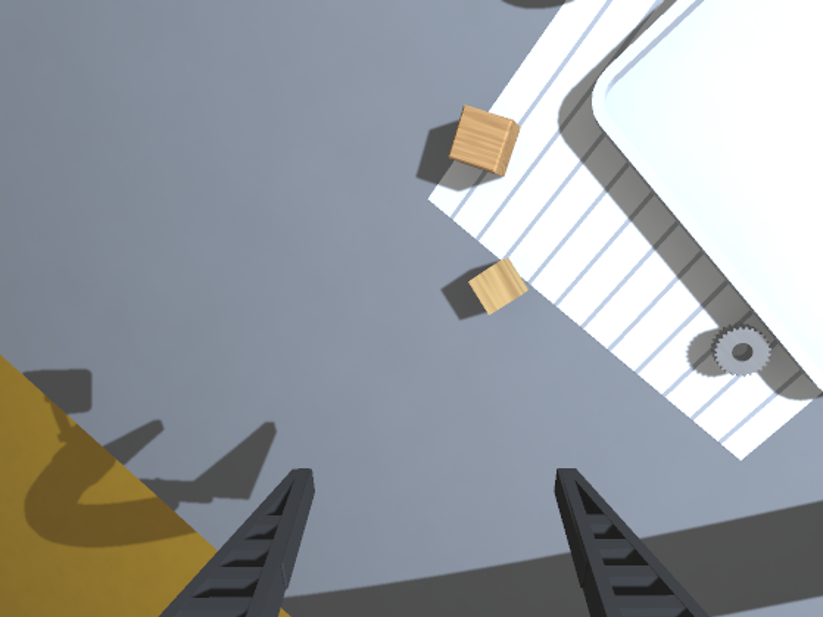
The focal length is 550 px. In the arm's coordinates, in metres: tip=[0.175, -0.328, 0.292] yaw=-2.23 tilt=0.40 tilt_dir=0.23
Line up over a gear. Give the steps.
Gear: at (748, 358)
Where the gripper would land: (541, 331)
Gap right in the image ≈ 0.127 m
Gap up in the image ≈ -0.005 m
Image right, in the arm's axes = (cos(yaw), sin(yaw)) = (cos(-2.23), sin(-2.23)) = (-0.612, -0.790)
Image up, in the arm's axes = (-sin(yaw), cos(yaw)) = (0.790, -0.612)
Move = gap right × image right + gap up × image up = 0.127 × (-0.612, -0.790) + (-0.005) × (0.790, -0.612) = (-0.082, -0.097) m
Target = tip + move = (0.175, -0.328) + (-0.082, -0.097) = (0.093, -0.425) m
Length of the move = √((-0.082)² + (-0.097)²) = 0.127 m
Lined up before moving (within 0.02 m)? 0.127 ≥ 0.02, so no
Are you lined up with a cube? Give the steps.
Cube: at (498, 286)
Where the gripper would land: (541, 331)
Gap right in the image ≈ -0.027 m
Gap up in the image ≈ 0.033 m
Image right, in the arm's axes = (cos(yaw), sin(yaw)) = (cos(-2.23), sin(-2.23)) = (-0.612, -0.790)
Image up, in the arm's axes = (-sin(yaw), cos(yaw)) = (0.790, -0.612)
Move = gap right × image right + gap up × image up = -0.027 × (-0.612, -0.790) + 0.033 × (0.790, -0.612) = (0.043, 0.001) m
Target = tip + move = (0.175, -0.328) + (0.043, 0.001) = (0.218, -0.327) m
Length of the move = √(0.043² + 0.001²) = 0.043 m
Lined up (within 0.02 m)? 0.043 ≥ 0.02, so no
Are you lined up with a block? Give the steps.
Block: at (485, 140)
Where the gripper would land: (541, 331)
Gap right in the image ≈ -0.036 m
Gap up in the image ≈ 0.121 m
Image right, in the arm's axes = (cos(yaw), sin(yaw)) = (cos(-2.23), sin(-2.23)) = (-0.612, -0.790)
Image up, in the arm's axes = (-sin(yaw), cos(yaw)) = (0.790, -0.612)
Move = gap right × image right + gap up × image up = -0.036 × (-0.612, -0.790) + 0.121 × (0.790, -0.612) = (0.118, -0.046) m
Target = tip + move = (0.175, -0.328) + (0.118, -0.046) = (0.293, -0.374) m
Length of the move = √(0.118² + (-0.046)²) = 0.127 m
Lined up (within 0.02 m)? 0.127 ≥ 0.02, so no
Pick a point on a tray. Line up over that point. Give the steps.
Tray: at (786, 167)
Where the gripper would land: (541, 331)
Gap right in the image ≈ 0.135 m
Gap up in the image ≈ 0.106 m
Image right, in the arm's axes = (cos(yaw), sin(yaw)) = (cos(-2.23), sin(-2.23)) = (-0.612, -0.790)
Image up, in the arm's axes = (-sin(yaw), cos(yaw)) = (0.790, -0.612)
Move = gap right × image right + gap up × image up = 0.135 × (-0.612, -0.790) + 0.106 × (0.790, -0.612) = (0.001, -0.172) m
Target = tip + move = (0.175, -0.328) + (0.001, -0.172) = (0.176, -0.500) m
Length of the move = √(0.001² + (-0.172)²) = 0.172 m
Lined up before moving (within 0.02 m)? 0.172 ≥ 0.02, so no
